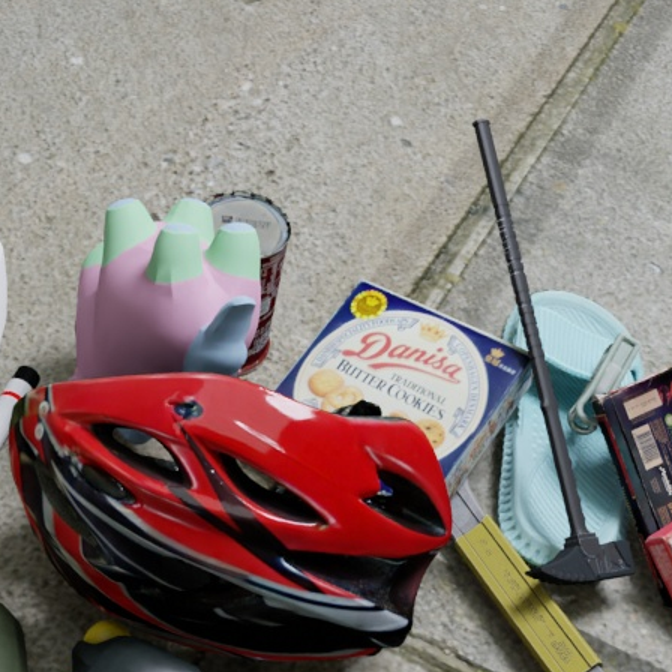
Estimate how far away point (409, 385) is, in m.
0.941
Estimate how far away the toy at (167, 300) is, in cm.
89.6
